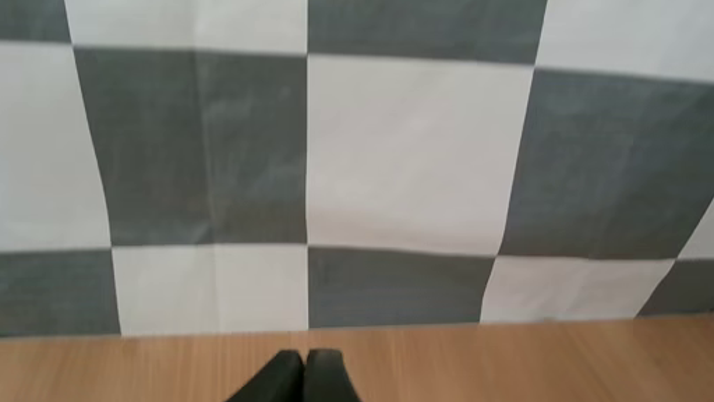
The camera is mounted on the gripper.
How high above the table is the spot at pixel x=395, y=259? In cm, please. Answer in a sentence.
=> Its height is 6.9 cm.
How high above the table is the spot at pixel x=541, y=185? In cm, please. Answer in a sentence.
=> It's 14.5 cm up.
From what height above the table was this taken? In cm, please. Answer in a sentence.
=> It's 35.8 cm up.
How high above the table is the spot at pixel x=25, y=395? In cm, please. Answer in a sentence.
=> Its height is 0.0 cm.
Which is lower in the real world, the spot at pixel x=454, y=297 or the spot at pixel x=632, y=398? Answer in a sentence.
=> It's the spot at pixel x=632, y=398.
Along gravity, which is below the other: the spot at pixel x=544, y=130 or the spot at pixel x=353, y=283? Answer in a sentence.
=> It's the spot at pixel x=353, y=283.
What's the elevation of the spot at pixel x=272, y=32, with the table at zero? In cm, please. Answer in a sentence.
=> Its height is 24.1 cm.
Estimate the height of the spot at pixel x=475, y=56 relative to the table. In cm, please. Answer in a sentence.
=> Its height is 23.6 cm.
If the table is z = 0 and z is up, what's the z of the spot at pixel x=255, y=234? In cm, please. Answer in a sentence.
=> Its height is 8.5 cm.
